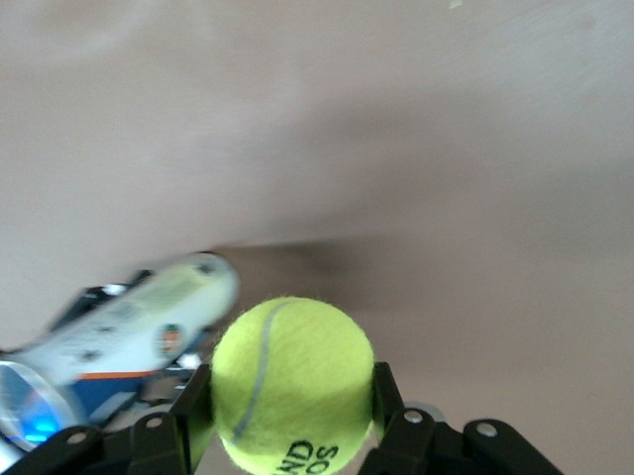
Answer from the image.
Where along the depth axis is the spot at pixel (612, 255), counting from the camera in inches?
11.3 inches
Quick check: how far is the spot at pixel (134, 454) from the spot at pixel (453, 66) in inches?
11.7 inches
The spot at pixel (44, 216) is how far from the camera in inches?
19.0 inches
